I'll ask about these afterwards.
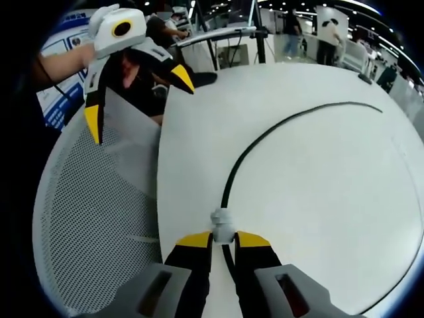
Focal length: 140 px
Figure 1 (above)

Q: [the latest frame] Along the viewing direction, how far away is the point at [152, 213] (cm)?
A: 20.3
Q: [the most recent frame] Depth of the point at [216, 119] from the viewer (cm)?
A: 25.4
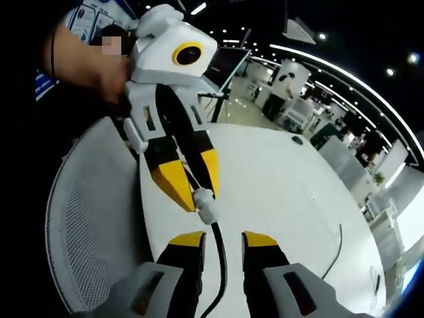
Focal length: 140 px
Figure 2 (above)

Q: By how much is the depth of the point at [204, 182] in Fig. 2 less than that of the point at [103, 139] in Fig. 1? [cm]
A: 4.3
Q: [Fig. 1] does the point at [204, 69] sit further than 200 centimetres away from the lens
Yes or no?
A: No.
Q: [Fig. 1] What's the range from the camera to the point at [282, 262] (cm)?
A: 11.5
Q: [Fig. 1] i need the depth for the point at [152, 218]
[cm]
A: 19.7
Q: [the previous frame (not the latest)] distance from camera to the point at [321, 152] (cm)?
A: 17.6
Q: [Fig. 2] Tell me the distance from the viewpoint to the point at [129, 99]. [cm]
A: 8.9
